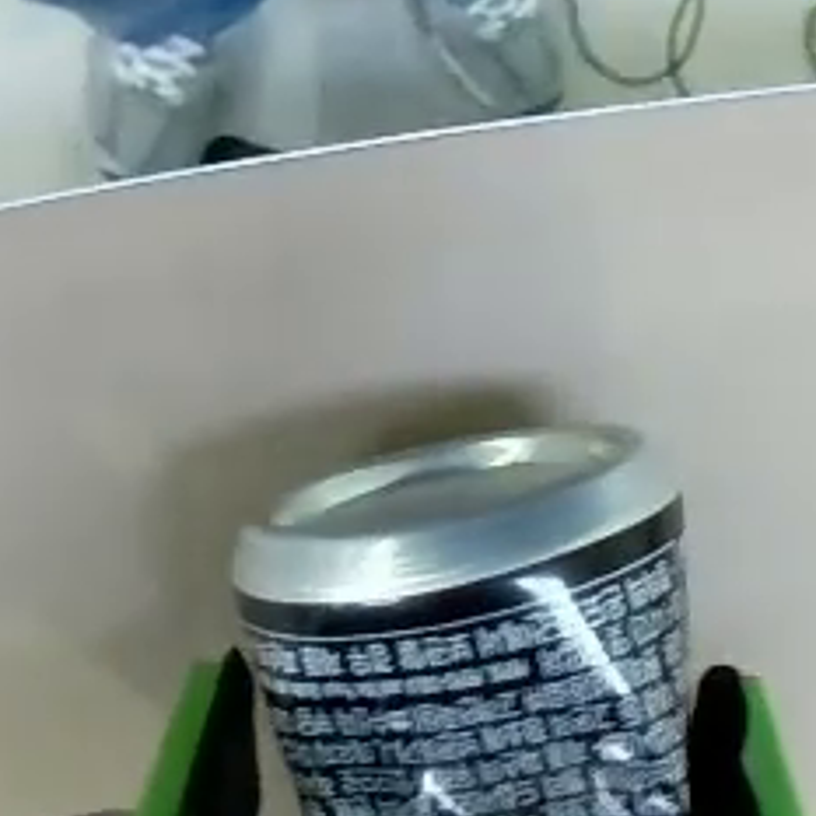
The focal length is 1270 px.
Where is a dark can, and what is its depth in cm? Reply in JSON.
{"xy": [464, 607], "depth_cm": 11.7}
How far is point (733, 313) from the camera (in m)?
0.168
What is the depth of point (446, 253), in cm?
16.1
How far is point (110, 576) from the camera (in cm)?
16.0
